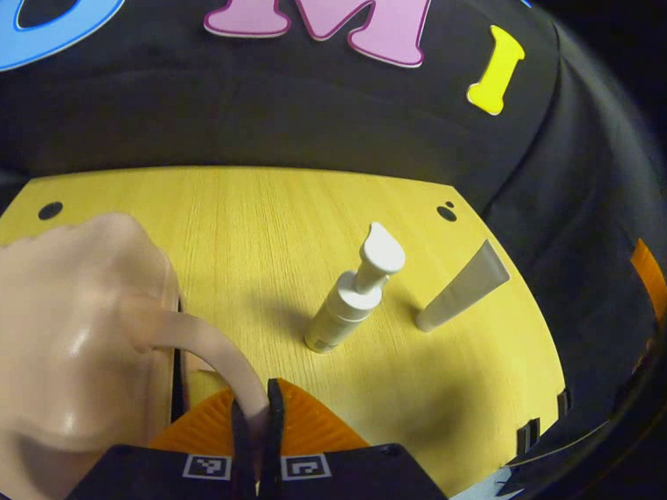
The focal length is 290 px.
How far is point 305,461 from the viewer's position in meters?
0.06

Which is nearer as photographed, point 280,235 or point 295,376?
point 295,376

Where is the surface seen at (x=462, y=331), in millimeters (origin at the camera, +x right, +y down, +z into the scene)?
(220, 145, 411)

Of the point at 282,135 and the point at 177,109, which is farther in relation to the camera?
the point at 282,135

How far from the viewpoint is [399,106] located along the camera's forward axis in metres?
0.47

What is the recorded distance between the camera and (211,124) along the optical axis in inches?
15.81

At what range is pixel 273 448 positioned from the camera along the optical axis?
0.237ft

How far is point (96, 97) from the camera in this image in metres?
0.26

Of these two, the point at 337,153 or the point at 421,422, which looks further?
the point at 337,153

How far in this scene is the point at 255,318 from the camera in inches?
12.78

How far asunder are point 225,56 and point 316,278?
403mm

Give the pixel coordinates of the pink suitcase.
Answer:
[51, 357]

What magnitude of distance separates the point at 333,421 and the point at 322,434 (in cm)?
1.0

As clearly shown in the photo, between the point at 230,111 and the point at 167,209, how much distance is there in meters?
0.22

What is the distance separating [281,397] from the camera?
0.11 metres

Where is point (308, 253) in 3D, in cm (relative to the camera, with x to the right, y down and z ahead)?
(-3.8, 0.7, 42.5)

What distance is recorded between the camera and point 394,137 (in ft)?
1.78

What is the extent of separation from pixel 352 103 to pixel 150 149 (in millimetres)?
382
